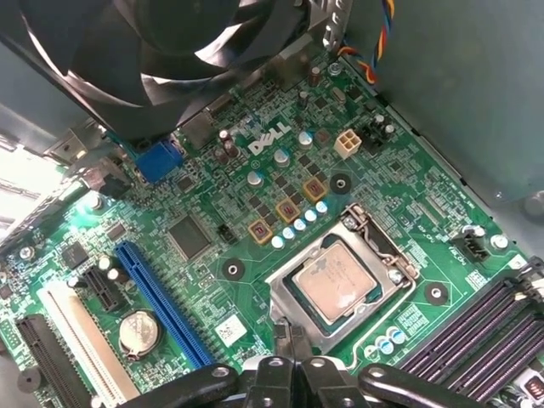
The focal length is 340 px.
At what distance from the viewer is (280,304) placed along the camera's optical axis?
16.3 centimetres

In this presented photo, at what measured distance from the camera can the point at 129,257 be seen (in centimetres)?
16.9

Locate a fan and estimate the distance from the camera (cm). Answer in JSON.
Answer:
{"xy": [170, 51], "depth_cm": 10.2}

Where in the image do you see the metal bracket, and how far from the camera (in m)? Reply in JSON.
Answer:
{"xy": [374, 246], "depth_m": 0.170}

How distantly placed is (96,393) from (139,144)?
0.120m

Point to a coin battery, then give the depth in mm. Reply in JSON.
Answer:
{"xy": [138, 331], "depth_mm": 163}

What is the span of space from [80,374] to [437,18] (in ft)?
0.746

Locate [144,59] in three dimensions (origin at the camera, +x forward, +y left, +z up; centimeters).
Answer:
(11.3, 4.3, 5.1)

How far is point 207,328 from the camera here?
16.8 cm

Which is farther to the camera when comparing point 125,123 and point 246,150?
point 246,150

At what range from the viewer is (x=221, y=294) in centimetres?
17.1

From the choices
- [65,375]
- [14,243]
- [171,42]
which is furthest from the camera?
[14,243]

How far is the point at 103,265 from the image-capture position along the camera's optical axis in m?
0.164

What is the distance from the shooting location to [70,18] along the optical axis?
0.272ft

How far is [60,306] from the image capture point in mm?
159

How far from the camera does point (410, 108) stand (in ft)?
0.604

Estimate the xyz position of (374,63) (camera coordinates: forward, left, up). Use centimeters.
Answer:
(14.0, -4.3, 6.1)

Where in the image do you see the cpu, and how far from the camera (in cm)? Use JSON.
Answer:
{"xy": [338, 281], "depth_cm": 16.4}

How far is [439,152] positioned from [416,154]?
0.017 meters

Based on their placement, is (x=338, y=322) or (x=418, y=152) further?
(x=418, y=152)

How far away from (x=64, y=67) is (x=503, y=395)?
8.44 inches
